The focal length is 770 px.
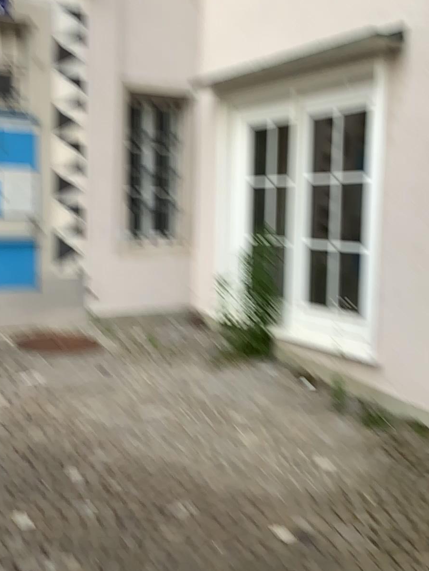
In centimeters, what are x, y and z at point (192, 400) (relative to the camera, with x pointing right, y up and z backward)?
(-13, -71, -474)

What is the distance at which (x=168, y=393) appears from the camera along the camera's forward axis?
4.84 m

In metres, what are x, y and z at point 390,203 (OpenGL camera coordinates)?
(1.08, 0.50, -4.73)

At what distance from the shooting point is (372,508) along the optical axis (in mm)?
3499

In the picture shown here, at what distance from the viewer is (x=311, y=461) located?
3.96 m

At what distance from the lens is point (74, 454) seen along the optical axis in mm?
3817

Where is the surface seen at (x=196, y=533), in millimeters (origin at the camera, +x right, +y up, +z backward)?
(-74, -1013, -3144)

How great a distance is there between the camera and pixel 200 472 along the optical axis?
372 cm

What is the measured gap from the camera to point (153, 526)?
125 inches

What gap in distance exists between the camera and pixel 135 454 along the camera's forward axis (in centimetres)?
387

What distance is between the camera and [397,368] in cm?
477

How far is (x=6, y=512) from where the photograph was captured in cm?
319
